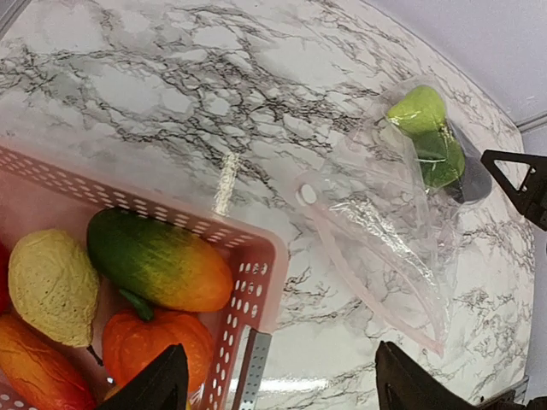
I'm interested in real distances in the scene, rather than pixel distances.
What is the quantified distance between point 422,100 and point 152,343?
1.265 ft

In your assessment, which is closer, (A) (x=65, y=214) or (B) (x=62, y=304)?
(B) (x=62, y=304)

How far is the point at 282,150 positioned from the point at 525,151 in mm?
809

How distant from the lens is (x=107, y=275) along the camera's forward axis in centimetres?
17.4

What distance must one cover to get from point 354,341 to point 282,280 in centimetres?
16.5

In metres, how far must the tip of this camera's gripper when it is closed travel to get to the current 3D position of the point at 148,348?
0.10

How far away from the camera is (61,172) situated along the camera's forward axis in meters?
0.15

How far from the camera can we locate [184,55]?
0.27m

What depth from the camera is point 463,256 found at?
0.39 meters

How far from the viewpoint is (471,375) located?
1.209ft

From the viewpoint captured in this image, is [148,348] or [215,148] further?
[215,148]

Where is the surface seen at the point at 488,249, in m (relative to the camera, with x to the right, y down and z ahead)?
(0.387, 0.071, 0.432)

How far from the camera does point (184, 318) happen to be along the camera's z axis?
0.18 metres

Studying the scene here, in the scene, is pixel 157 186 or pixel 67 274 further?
pixel 157 186

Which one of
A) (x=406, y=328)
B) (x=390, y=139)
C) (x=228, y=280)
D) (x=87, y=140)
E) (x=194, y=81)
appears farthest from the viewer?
(x=390, y=139)

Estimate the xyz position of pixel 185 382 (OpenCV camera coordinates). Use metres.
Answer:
(-0.034, 0.062, 0.089)

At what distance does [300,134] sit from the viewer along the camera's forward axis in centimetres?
31.0

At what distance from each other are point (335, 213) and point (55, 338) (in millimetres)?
283

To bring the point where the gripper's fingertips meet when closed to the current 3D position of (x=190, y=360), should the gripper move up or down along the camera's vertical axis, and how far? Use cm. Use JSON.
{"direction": "down", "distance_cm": 4.1}

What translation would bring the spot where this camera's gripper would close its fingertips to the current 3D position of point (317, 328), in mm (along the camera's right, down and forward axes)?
(38, 66, 183)

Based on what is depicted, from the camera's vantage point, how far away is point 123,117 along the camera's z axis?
238 millimetres

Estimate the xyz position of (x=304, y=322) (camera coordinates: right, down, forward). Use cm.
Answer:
(2.6, 11.0, 27.2)

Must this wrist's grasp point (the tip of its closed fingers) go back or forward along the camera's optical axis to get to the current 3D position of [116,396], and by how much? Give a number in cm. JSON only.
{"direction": "back", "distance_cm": 3.6}

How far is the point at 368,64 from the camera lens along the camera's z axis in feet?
1.26

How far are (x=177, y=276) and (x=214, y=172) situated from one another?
117mm

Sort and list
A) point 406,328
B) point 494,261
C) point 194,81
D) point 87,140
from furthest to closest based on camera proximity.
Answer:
point 494,261 → point 406,328 → point 194,81 → point 87,140

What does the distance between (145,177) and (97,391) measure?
199 mm
